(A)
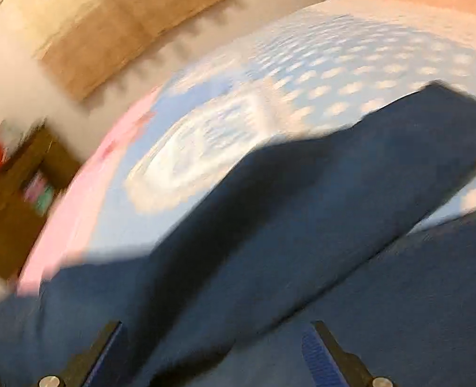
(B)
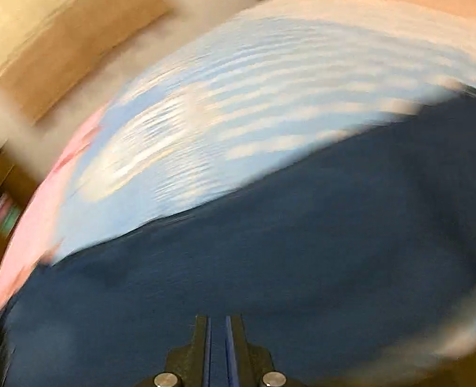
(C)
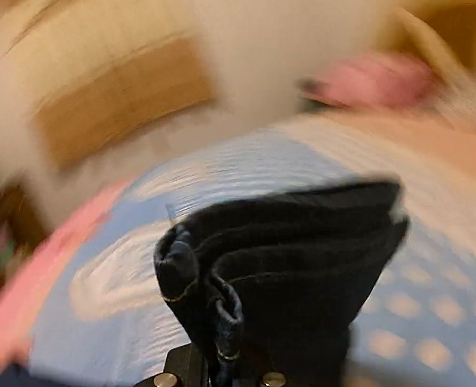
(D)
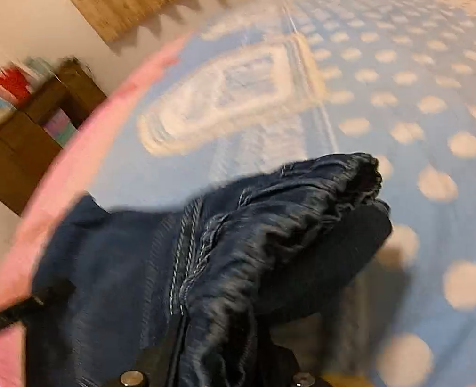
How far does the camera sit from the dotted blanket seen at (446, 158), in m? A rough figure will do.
0.2
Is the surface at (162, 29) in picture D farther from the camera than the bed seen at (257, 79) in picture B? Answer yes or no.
Yes
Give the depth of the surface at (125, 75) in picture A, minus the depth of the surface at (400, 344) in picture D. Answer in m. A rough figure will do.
1.9
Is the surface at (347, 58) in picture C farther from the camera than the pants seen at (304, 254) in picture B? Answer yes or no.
Yes
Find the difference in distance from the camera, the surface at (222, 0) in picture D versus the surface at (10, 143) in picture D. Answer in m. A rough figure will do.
0.5
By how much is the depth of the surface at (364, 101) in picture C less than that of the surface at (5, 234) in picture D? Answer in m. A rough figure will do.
0.4
